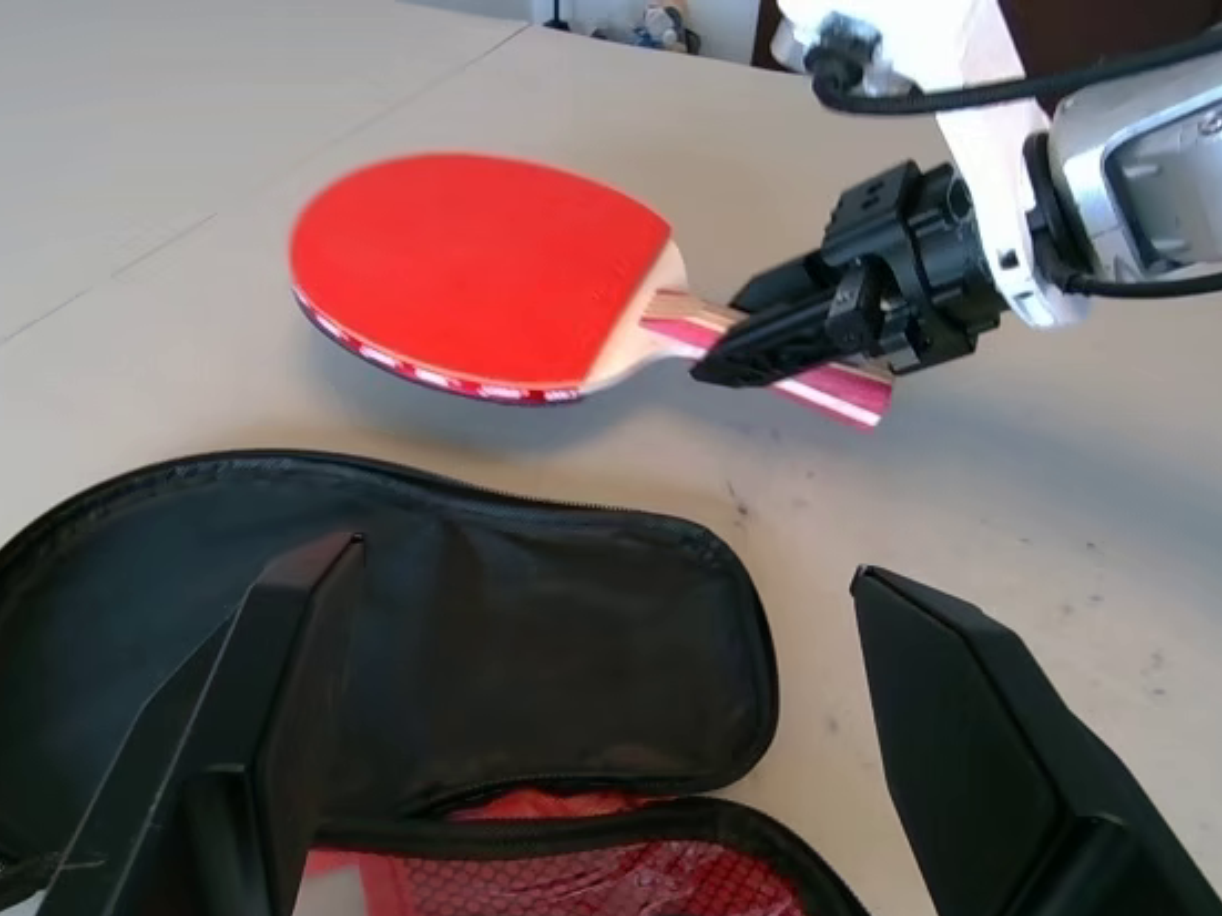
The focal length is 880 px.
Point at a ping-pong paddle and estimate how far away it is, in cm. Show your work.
Location: (495, 278)
Endpoints: (295, 225), (720, 336)
Apparent size = √((720 − 295)² + (336 − 225)²) = 439 px
Physical size ≈ 19.3 cm
Distance = focal length × physical size ÷ apparent size = 880 × 19.3 ÷ 439 = 38.7 cm
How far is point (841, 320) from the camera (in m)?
0.298
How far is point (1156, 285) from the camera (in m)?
0.257
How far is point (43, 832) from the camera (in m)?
0.256
